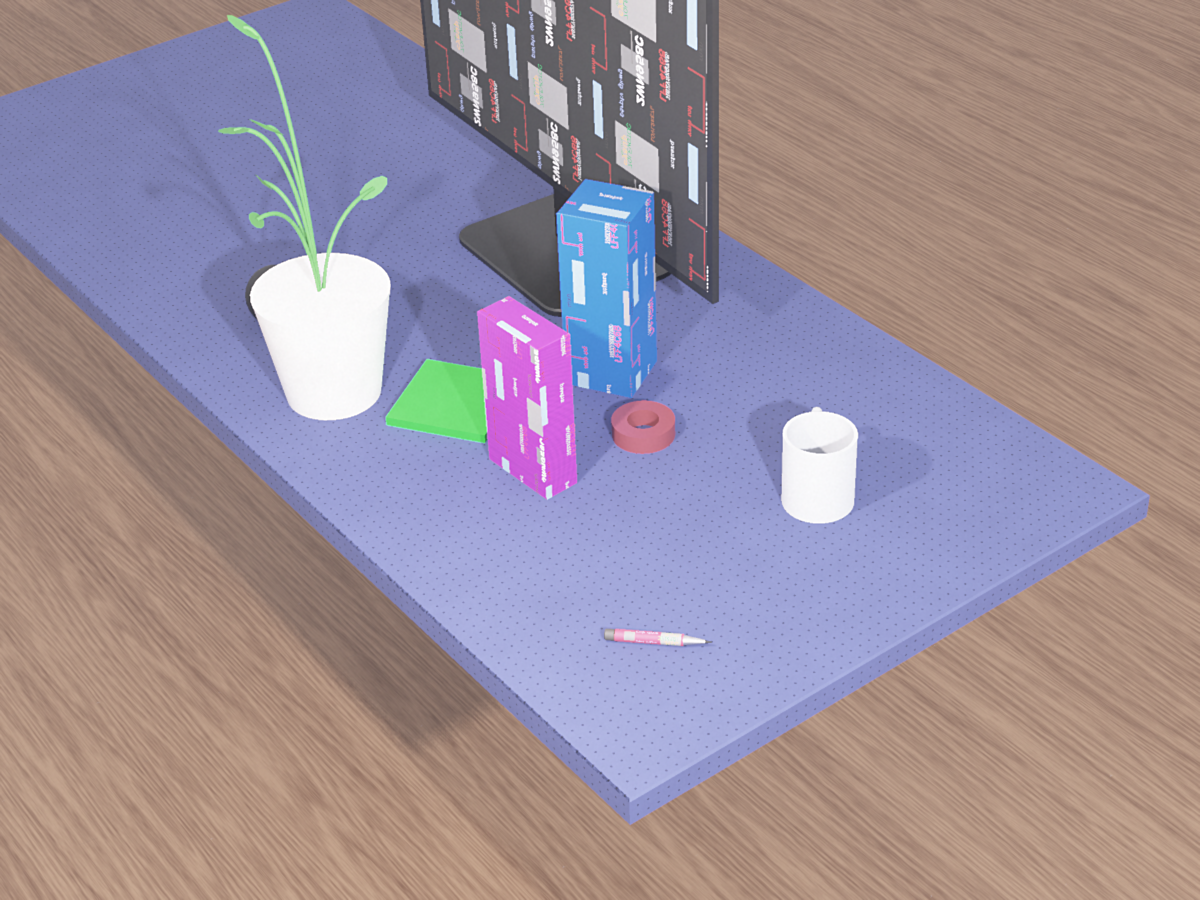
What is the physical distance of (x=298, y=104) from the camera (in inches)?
106.35

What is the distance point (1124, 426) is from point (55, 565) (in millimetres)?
1652

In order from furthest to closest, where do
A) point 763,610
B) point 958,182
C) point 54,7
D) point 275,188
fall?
point 54,7 → point 958,182 → point 275,188 → point 763,610

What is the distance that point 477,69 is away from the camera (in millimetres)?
2395

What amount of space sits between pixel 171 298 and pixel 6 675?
0.842 meters

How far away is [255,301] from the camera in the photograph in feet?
6.897

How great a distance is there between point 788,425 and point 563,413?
212 millimetres

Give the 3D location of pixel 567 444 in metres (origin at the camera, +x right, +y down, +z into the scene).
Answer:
(-0.031, -0.005, 2.017)

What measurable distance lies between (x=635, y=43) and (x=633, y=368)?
0.325 m

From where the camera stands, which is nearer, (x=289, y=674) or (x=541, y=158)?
(x=541, y=158)

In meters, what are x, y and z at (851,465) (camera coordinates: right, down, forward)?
(0.235, 0.014, 1.970)

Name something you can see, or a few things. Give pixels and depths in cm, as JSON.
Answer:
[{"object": "box", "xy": [608, 285], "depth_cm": 209.0}]

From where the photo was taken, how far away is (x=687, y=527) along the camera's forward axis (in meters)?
1.994

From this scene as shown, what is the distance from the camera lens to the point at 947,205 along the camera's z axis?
3.866 m

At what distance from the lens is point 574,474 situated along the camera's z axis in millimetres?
2045

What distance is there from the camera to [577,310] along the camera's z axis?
212.4cm

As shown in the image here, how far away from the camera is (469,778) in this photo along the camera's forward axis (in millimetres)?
2752

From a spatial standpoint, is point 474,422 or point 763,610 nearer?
point 763,610
